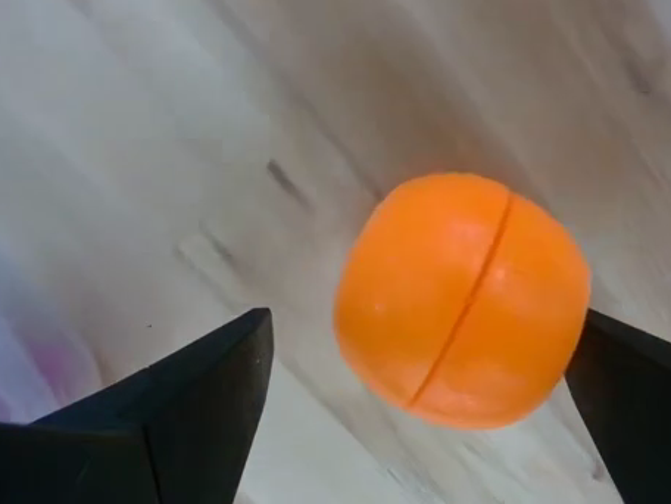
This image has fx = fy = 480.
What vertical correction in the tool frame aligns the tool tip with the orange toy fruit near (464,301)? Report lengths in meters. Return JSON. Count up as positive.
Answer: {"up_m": 0.017}
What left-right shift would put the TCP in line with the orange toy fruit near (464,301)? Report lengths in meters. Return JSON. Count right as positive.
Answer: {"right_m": 0.007}
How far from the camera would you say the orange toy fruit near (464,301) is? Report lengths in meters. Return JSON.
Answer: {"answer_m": 0.084}
